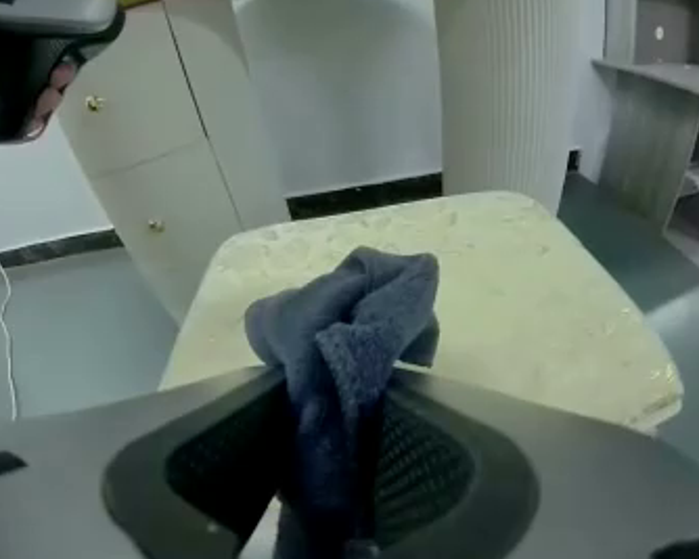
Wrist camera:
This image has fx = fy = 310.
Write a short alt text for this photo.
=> A gripper holds a crumpled dark blue cloth over a pale yellow surface with rounded corners.
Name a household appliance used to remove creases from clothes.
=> An iron
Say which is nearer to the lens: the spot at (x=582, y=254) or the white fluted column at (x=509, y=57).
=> The spot at (x=582, y=254)
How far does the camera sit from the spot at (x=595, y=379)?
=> Approximately 0.157 metres
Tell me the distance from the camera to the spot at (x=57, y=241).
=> Approximately 1.093 metres
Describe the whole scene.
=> In an indoor room with a grey floor, a gripper holds a bunched-up dark blue cloth in front of a pale yellow surface with rounded corners. Behind it are light-coloured cabinet fronts with gold knobs, a white wall with a dark skirting board and a white ribbed column-like shape. A grey wood-look piece of furniture stands on the right, and part of a dark device shows at the top left.
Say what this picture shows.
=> A wrist or hand-held camera looks down past gripper jaws pinching a bluish-grey towel-like cloth above a pale, worn-looking surface.
